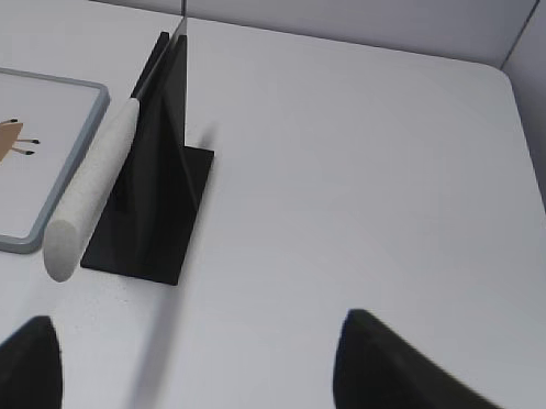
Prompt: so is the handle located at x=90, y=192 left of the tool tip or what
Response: yes

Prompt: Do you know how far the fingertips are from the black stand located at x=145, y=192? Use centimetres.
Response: 27.1

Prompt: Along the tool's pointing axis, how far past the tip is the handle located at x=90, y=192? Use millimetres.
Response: 157

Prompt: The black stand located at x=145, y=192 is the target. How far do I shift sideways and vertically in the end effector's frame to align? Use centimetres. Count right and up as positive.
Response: -3.5, -5.2

